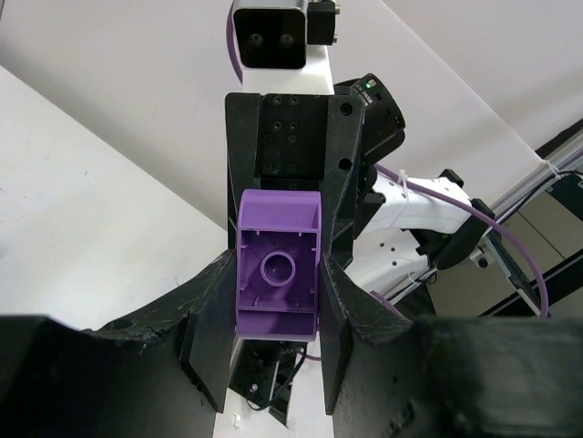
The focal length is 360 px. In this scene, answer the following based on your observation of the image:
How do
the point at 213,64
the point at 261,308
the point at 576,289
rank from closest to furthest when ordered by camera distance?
the point at 261,308
the point at 213,64
the point at 576,289

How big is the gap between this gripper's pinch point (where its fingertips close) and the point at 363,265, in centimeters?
42.3

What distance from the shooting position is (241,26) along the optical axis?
20.3 cm

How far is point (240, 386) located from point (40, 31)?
79.5 cm

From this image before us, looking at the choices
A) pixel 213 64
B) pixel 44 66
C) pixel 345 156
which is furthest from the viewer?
pixel 44 66

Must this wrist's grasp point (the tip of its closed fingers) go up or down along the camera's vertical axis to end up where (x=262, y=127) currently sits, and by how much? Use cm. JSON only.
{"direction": "up", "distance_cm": 7.4}

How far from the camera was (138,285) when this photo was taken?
1.865 ft

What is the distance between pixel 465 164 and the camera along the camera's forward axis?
71.9 cm

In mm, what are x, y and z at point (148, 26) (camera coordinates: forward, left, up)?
(690, 278, 382)

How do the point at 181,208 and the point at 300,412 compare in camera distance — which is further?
the point at 181,208

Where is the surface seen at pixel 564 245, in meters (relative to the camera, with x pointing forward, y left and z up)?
(2.658, -2.050, -0.170)

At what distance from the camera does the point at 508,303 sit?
10.104ft

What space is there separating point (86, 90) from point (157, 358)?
88.1 centimetres

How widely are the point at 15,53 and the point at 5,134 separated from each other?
10.75 inches

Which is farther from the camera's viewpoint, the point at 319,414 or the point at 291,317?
the point at 319,414

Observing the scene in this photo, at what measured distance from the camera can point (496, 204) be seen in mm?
742

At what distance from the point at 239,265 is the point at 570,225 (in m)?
3.307

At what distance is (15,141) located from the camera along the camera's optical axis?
0.607 meters

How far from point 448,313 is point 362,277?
10.945ft

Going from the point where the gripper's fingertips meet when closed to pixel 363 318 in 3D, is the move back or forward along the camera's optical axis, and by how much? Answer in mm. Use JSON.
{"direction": "back", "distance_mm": 69}

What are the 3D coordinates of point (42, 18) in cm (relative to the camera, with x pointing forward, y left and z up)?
(71.3, 50.1, 40.9)

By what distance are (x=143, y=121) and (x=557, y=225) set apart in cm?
309.0

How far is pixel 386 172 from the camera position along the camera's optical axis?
0.418 m

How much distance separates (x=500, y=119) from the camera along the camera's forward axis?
671mm

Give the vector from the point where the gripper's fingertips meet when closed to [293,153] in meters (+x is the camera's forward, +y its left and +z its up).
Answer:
(0.071, -0.007, 0.059)

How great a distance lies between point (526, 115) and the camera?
667mm

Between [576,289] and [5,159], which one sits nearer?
[5,159]
